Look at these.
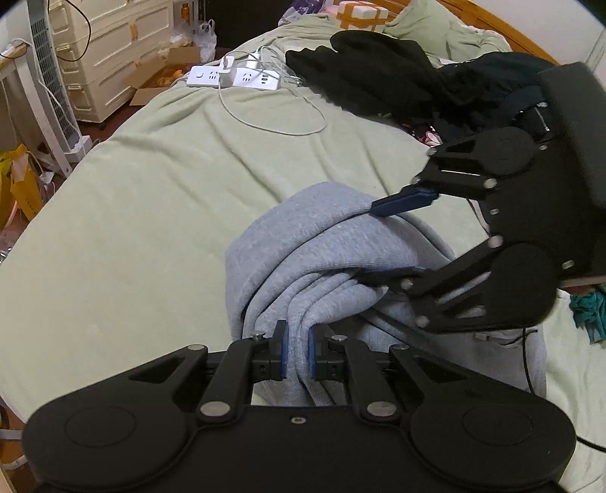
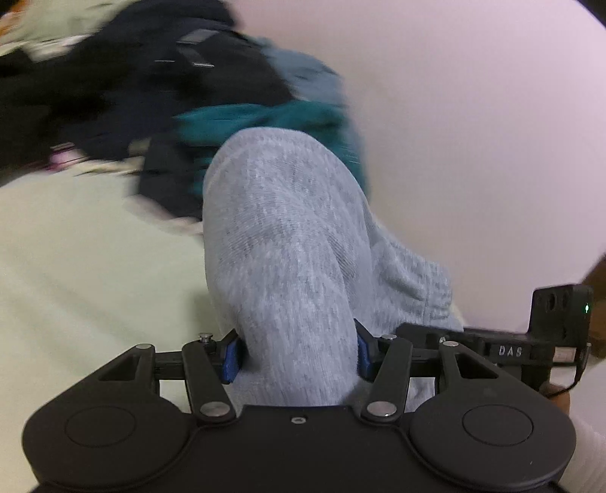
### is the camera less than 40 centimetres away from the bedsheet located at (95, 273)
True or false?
True.

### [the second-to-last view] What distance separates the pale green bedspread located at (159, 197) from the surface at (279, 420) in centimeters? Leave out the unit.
41.0

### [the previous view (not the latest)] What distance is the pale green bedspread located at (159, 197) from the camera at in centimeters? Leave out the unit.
38.4

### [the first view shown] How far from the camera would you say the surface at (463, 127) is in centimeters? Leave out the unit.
56.9

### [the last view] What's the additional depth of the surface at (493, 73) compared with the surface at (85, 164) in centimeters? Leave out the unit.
22.3

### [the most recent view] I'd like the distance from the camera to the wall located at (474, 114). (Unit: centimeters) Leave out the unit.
69.2

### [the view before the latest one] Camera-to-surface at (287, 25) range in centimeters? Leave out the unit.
86.3

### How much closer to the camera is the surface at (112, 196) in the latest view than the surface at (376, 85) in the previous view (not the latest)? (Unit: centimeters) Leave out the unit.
13.4

